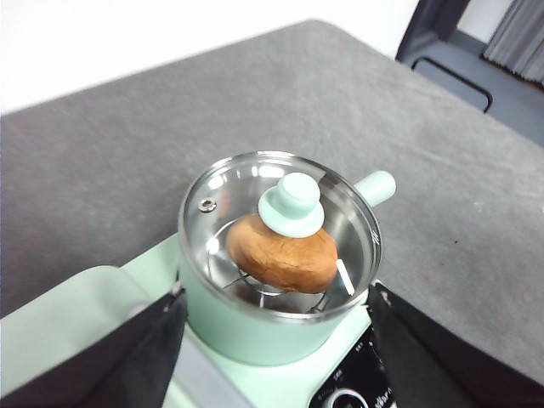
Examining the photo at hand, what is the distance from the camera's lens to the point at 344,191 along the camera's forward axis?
1.115 ft

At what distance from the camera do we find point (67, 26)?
1.634 feet

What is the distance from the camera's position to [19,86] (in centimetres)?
49.8

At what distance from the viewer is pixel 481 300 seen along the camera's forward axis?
47.7cm

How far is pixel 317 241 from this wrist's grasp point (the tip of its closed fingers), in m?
0.179

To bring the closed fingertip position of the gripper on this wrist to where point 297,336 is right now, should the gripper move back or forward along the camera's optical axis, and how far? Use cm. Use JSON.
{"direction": "forward", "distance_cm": 14.6}

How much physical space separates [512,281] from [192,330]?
1.390 feet

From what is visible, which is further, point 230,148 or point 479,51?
point 479,51

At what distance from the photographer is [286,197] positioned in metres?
0.264

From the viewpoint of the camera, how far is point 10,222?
40.7 centimetres

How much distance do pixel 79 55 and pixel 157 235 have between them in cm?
29.6

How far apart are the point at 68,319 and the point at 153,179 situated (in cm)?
24.3

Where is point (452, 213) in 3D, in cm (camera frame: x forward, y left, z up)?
(56.9, -25.6, -1.4)

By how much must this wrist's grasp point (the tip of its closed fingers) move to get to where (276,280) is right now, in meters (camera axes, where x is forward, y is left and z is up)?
(0.162, 0.002, -0.026)

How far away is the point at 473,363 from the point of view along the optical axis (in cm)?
7.6

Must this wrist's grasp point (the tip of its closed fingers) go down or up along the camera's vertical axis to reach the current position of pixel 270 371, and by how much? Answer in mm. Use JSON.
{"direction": "down", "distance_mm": 103}

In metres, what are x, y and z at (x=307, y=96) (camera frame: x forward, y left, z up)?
(0.692, -0.052, 0.194)

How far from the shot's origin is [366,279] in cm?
28.3

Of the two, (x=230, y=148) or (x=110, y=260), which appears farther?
(x=230, y=148)

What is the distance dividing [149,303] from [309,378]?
5.53 inches

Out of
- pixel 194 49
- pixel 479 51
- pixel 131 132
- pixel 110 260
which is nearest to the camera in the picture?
pixel 110 260

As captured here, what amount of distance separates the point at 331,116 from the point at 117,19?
0.357 metres

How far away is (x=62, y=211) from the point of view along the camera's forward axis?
42.9cm

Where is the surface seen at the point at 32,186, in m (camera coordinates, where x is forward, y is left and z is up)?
(0.442, 0.280, 0.020)

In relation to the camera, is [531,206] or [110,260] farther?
[531,206]

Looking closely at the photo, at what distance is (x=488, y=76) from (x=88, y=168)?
3.069 m

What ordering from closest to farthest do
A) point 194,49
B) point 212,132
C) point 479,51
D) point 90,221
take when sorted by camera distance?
1. point 90,221
2. point 212,132
3. point 194,49
4. point 479,51
